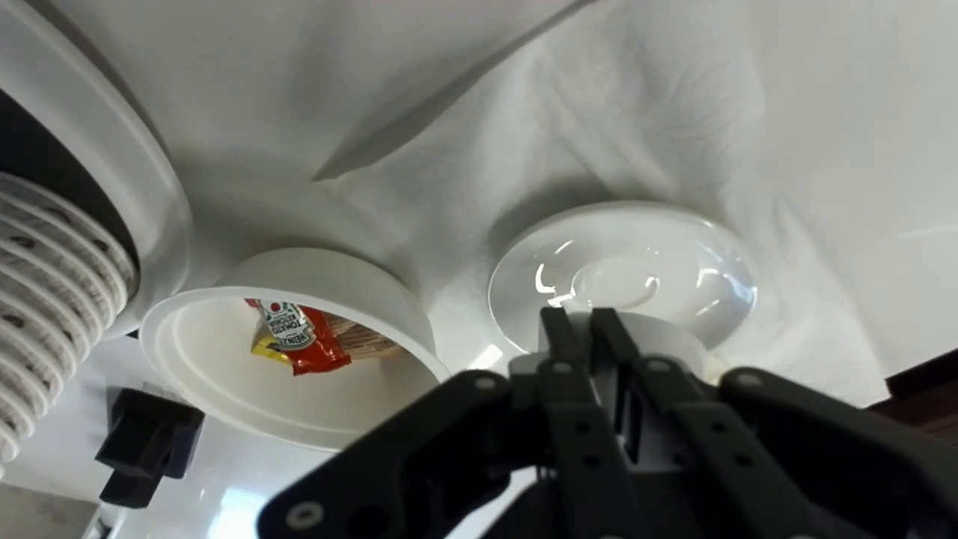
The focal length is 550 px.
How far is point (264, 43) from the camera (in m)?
0.19
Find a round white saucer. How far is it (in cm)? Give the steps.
Position in the image: (637, 257)
Opposite edges: (491, 277), (752, 273)
Apparent size = √((752 − 491)² + (277 − 273)²) = 261 px
Actual size ≈ 11.1 cm
Distance = focal length × actual size ÷ apparent size = 550 × 11.1 ÷ 261 = 23.4 cm
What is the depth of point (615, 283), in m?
0.26
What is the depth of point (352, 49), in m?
0.19
